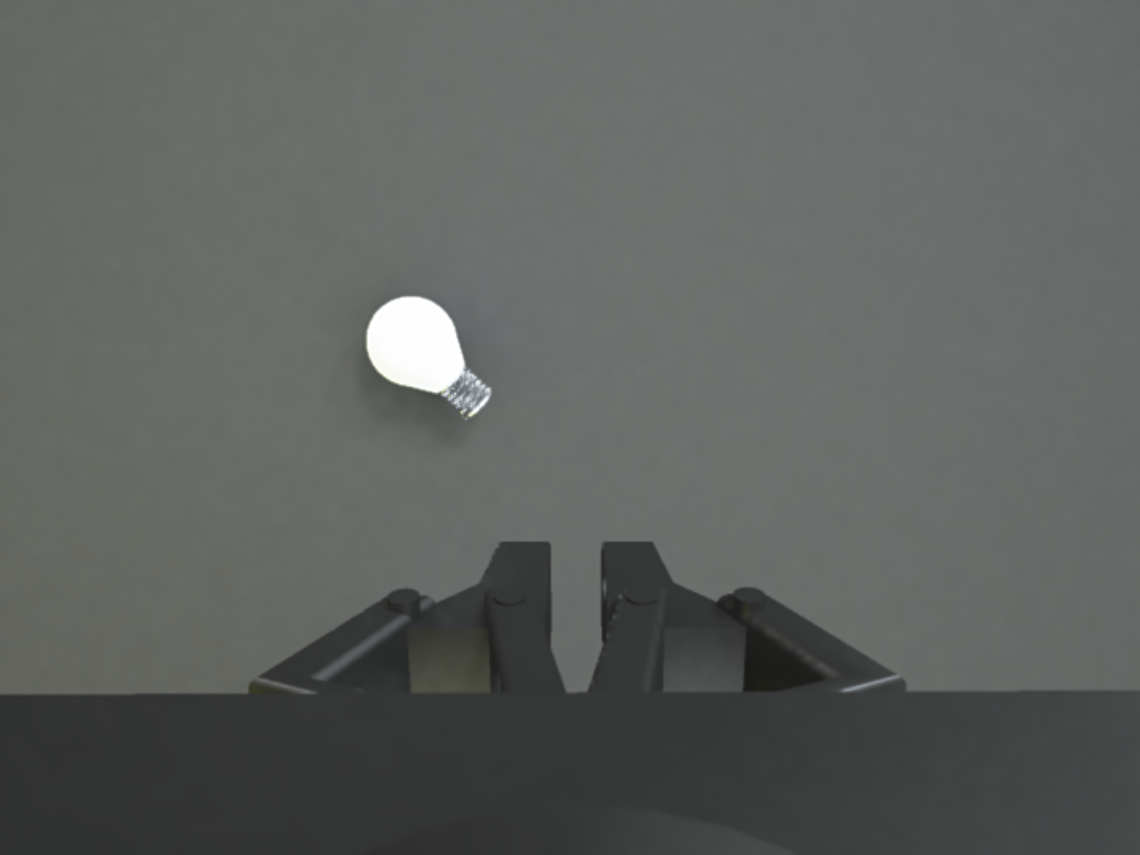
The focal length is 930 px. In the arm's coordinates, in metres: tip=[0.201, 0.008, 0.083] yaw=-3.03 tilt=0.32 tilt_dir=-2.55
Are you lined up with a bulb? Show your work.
Bulb: at (423, 353)
Spot straight below the gripper: (451, 443)
Offset right in the image: about -0.011 m
Offset up in the image: about 0.030 m
Image right, in the arm's axes = (cos(yaw), sin(yaw)) = (cos(-3.03), sin(-3.03)) = (-0.994, -0.111)
Image up, in the arm's axes = (-sin(yaw), cos(yaw)) = (0.111, -0.994)
Move = offset right * image right + offset up * image up = -0.011 * (-0.994, -0.111) + 0.030 * (0.111, -0.994) = (0.014, -0.029) m
Target = tip + move = (0.201, 0.008) + (0.014, -0.029) = (0.215, -0.021) m
Length of the move = sqrt(0.014^2 + (-0.029)^2) = 0.032 m
Lined up (within 0.02 m)? 0.032 >= 0.02, so no
